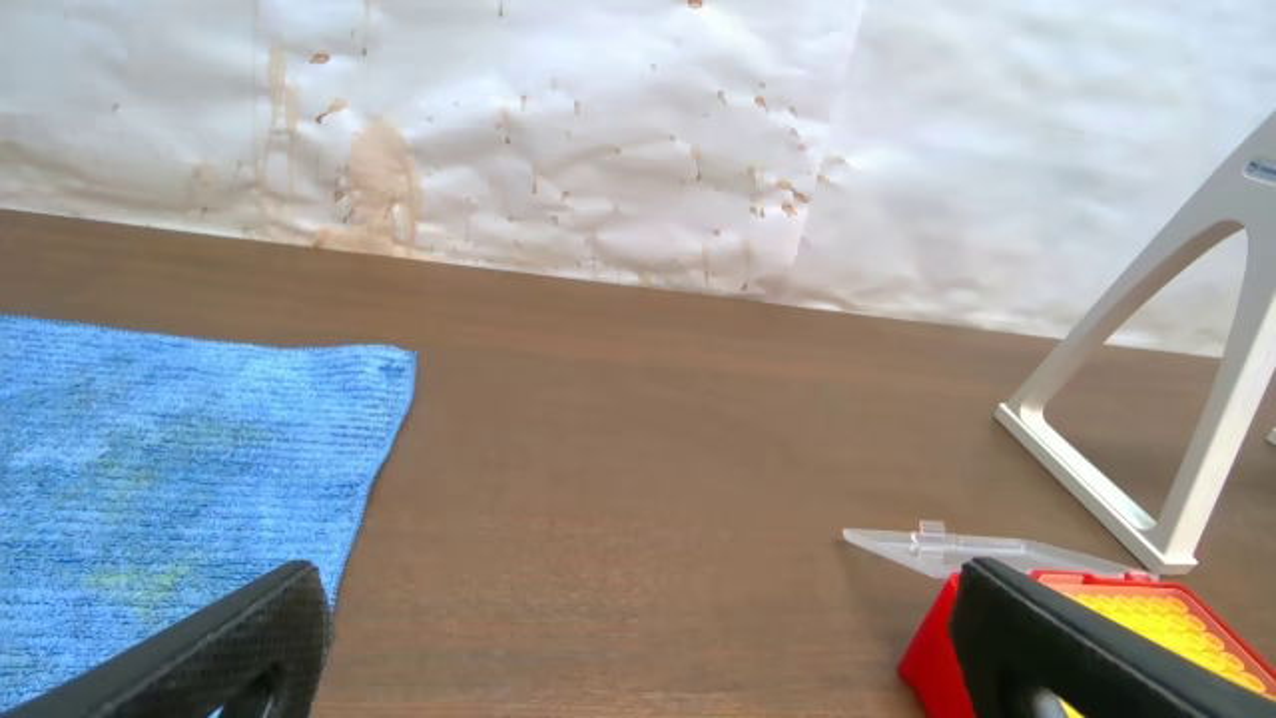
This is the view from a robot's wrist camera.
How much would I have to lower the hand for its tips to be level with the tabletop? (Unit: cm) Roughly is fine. roughly 17 cm
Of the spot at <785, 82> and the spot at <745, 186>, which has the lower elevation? the spot at <745, 186>
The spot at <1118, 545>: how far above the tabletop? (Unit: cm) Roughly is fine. roughly 0 cm
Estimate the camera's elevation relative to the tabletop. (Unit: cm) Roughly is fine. roughly 25 cm
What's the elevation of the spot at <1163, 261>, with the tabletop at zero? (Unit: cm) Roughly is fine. roughly 16 cm
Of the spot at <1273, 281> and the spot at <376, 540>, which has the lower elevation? the spot at <376, 540>
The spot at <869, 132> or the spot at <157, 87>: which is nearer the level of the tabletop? the spot at <157, 87>
